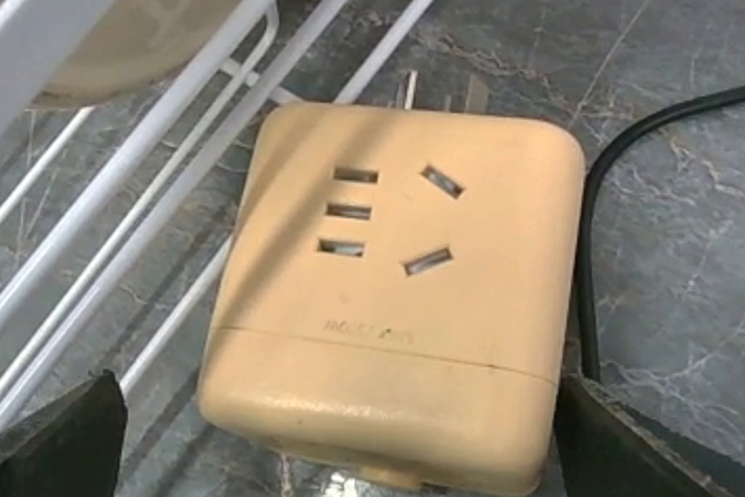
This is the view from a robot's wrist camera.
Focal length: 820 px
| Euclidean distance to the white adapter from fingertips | 2.8 centimeters |
